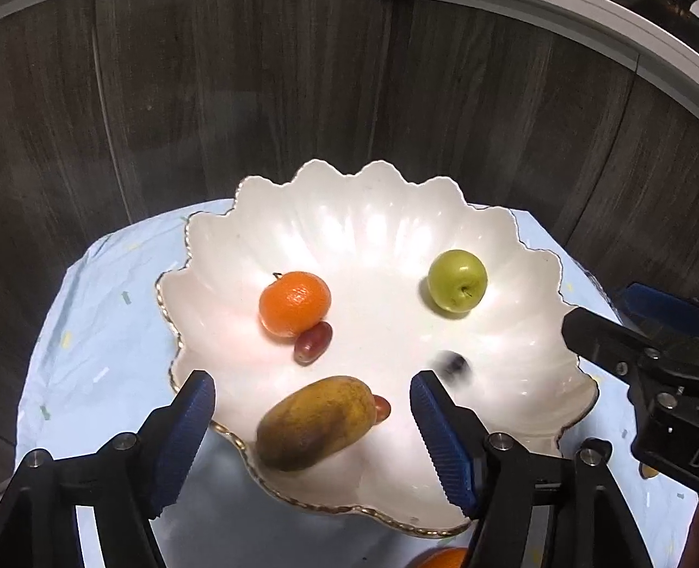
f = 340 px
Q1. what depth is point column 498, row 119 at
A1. 40.8 cm

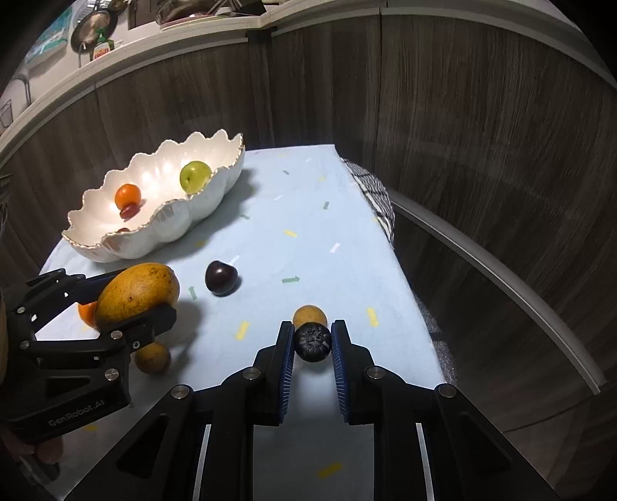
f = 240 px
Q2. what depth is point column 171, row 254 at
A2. 23.0 cm

